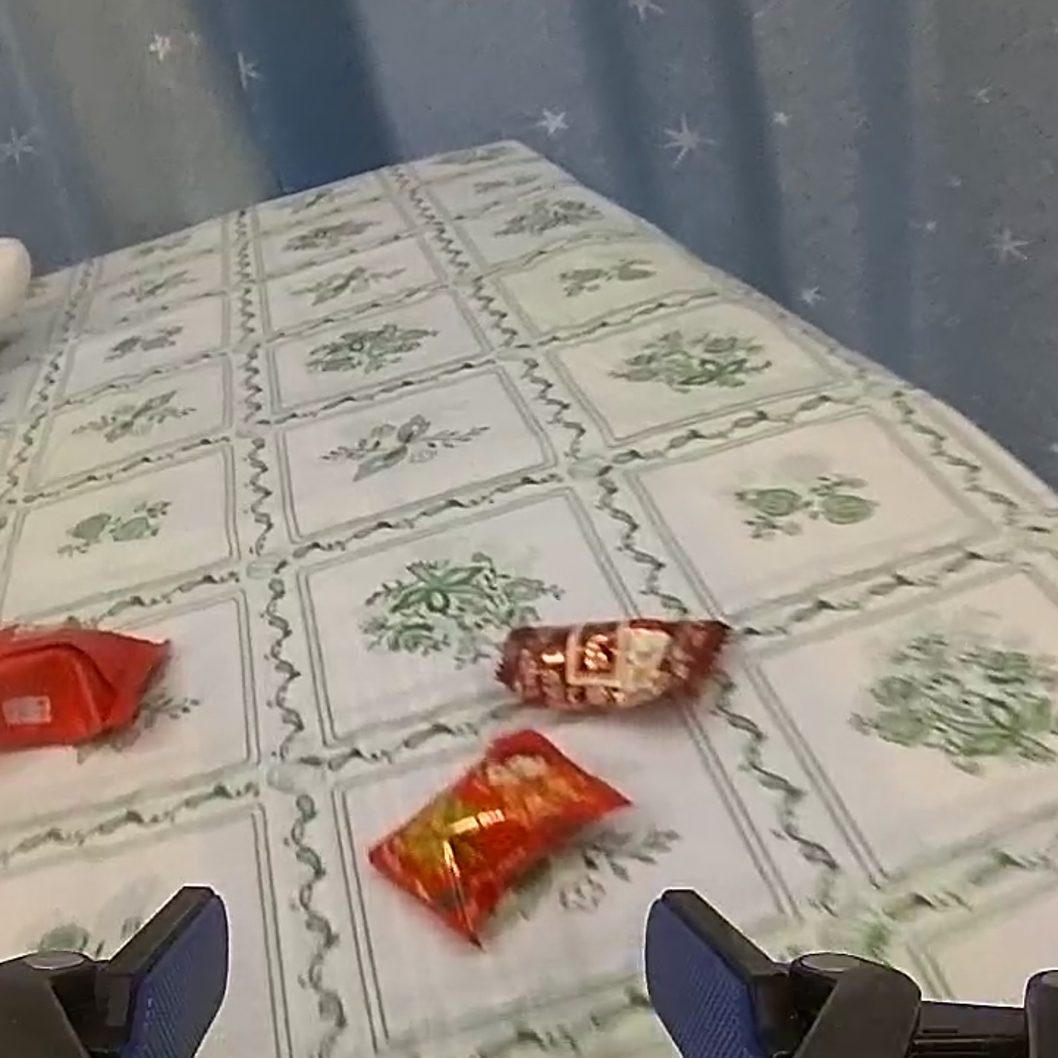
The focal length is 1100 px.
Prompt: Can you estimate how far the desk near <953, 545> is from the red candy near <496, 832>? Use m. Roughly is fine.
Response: ~0.15 m

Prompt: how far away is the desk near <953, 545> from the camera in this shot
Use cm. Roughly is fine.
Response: ~26 cm

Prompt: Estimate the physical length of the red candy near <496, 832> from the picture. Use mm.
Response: ~42 mm

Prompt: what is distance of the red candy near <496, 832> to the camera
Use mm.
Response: ~214 mm

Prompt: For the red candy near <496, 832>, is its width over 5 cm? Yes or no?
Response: no

